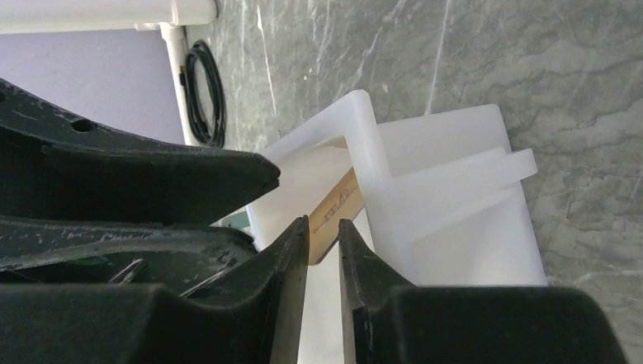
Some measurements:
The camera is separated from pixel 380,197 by 0.103 metres.
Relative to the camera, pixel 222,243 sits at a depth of 0.108 metres.
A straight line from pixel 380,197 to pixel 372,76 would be 0.124 metres long.
